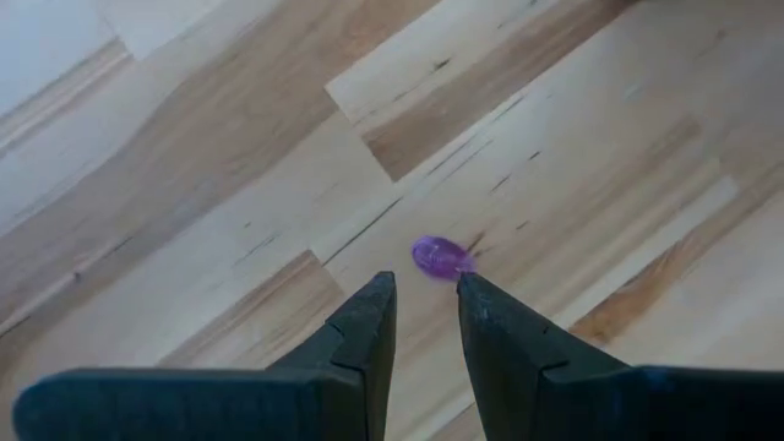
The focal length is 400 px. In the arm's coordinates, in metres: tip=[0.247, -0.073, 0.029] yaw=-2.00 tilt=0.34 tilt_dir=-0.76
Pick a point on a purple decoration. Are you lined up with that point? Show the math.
Purple decoration: at (442, 259)
Spot straight below the gripper: (409, 271)
Gap right in the image ≈ 0.013 m
Gap up in the image ≈ 0.005 m
Image right, in the arm's axes = (cos(yaw), sin(yaw)) = (cos(-2.00), sin(-2.00)) = (-0.416, -0.909)
Image up, in the arm's axes = (-sin(yaw), cos(yaw)) = (0.909, -0.416)
Move = gap right × image right + gap up × image up = 0.013 × (-0.416, -0.909) + 0.005 × (0.909, -0.416) = (-0.001, -0.014) m
Target = tip + move = (0.247, -0.073) + (-0.001, -0.014) = (0.246, -0.087) m
Distance to move = √((-0.001)² + (-0.014)²) = 0.014 m
Lined up (within 0.02 m)? 0.014 < 0.02, so yes
